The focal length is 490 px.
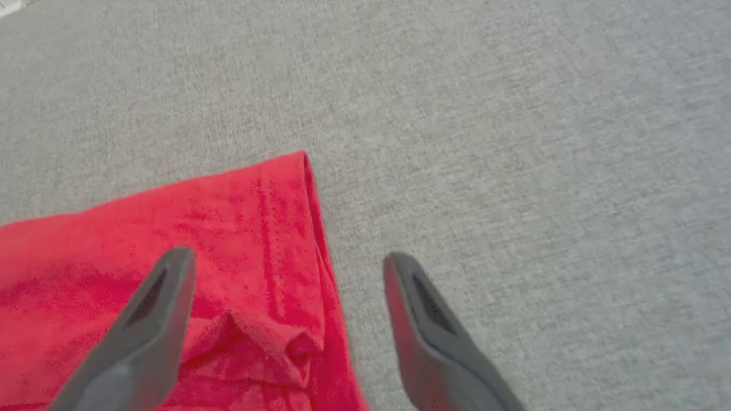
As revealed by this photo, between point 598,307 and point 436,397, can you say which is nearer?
point 436,397

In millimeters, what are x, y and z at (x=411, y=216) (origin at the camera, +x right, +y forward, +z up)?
(15, 169, -4)

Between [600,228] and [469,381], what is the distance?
10.1 centimetres

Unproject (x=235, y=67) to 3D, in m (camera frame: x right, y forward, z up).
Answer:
(-0.060, 0.222, 0.064)

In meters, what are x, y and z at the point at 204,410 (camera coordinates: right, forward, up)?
(-0.047, 0.138, -0.061)

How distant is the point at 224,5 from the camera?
0.251 m

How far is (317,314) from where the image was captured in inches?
5.74

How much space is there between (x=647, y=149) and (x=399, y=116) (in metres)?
0.079

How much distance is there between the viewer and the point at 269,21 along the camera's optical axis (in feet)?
0.773

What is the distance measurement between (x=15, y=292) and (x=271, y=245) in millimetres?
96

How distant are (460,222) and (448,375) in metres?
0.091

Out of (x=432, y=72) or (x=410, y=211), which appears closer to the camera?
(x=410, y=211)

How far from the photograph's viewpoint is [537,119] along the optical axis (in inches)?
7.21

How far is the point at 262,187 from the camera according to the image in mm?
166

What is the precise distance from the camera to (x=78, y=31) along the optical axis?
0.267 metres

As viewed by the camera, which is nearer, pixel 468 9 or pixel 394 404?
pixel 394 404

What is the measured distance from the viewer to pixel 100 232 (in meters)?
0.162

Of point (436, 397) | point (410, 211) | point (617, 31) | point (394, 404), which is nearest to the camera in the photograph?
point (436, 397)

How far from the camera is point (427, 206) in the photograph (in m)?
0.170

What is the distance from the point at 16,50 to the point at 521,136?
29.0 cm

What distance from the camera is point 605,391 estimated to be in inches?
5.50

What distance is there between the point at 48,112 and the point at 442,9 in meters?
0.197

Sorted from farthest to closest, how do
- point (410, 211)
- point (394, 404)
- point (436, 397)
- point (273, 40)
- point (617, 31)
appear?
point (273, 40)
point (617, 31)
point (410, 211)
point (394, 404)
point (436, 397)
